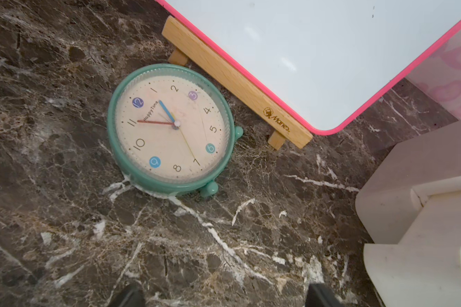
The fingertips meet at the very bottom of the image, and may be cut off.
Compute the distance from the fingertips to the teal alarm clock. 16.2cm
